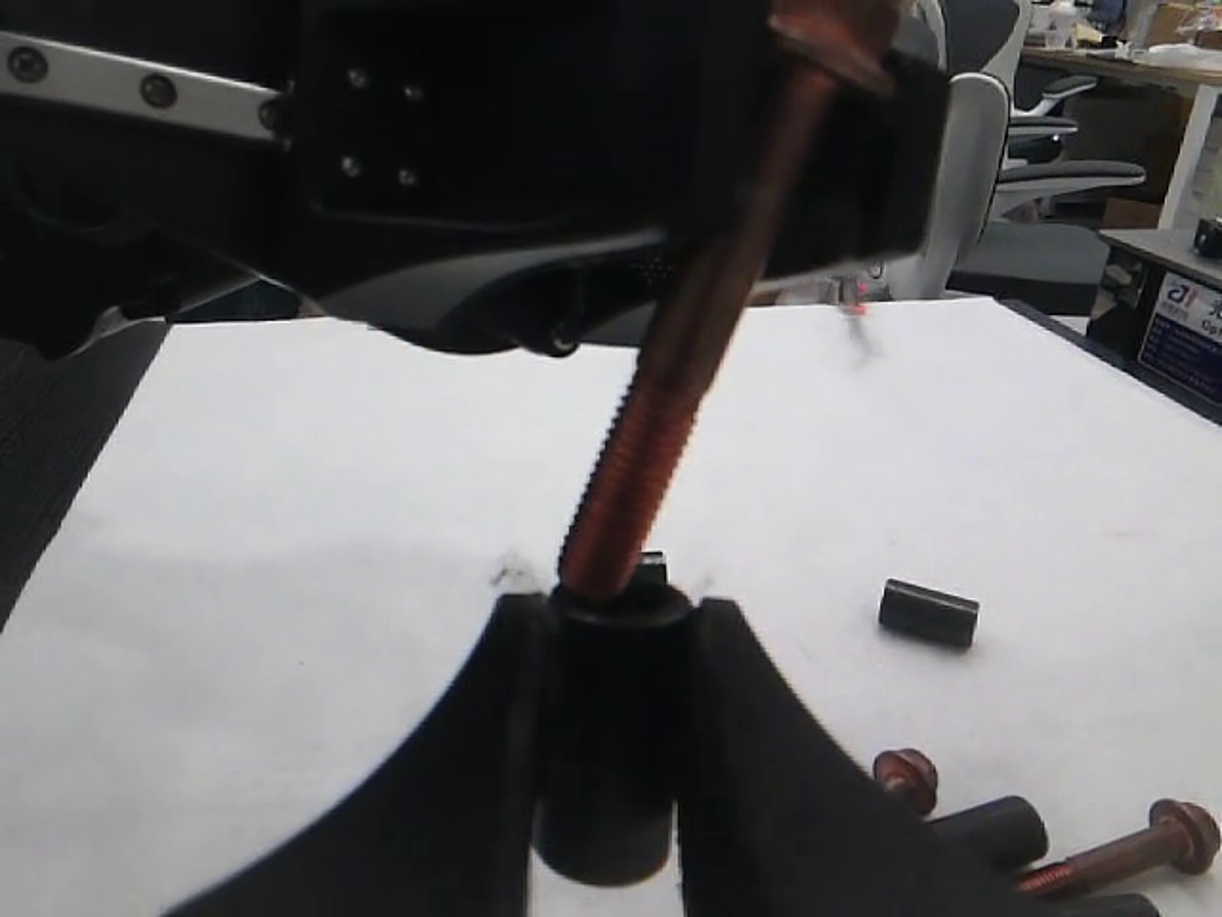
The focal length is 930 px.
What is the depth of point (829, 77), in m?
0.092
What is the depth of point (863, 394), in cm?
55.8
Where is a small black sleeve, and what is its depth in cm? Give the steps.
Pixel: (930, 612)
Edge pixels: (920, 641), (934, 592)
Apparent size = √((934 − 920)² + (641 − 592)²) = 51 px
Actual size ≈ 1.9 cm
Depth = focal length × actual size ÷ apparent size = 930 × 1.9 ÷ 51 = 34.6 cm
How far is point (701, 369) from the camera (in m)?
0.102
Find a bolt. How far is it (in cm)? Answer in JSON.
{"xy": [1125, 849], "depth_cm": 25.5}
